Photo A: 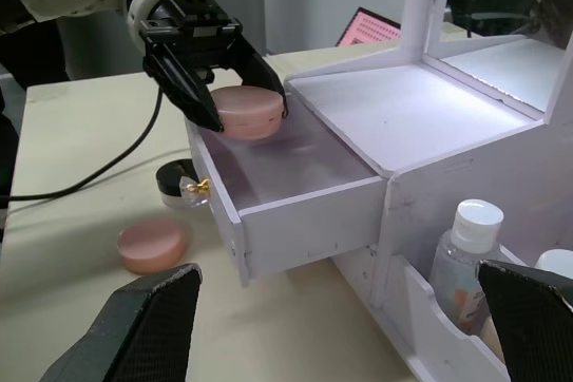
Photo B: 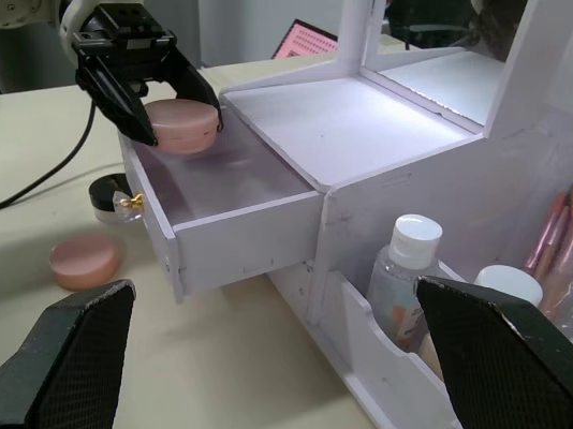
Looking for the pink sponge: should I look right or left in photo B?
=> Left.
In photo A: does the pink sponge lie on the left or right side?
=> Left.
